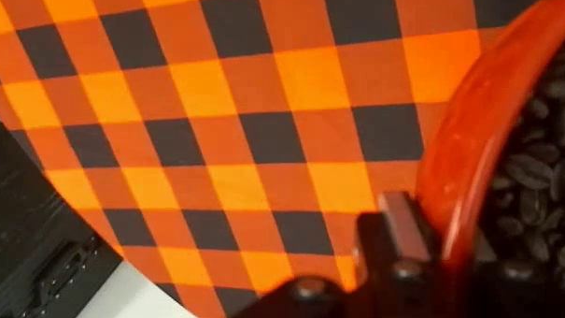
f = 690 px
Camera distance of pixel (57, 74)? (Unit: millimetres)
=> 516 millimetres.
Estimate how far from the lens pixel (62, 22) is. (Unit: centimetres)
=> 48.4 centimetres.
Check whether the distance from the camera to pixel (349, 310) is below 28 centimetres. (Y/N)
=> Y.
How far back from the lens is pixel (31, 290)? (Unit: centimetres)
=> 141.5 centimetres.
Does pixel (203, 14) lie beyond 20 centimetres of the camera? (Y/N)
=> Y.
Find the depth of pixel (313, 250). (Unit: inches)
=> 20.0 inches.
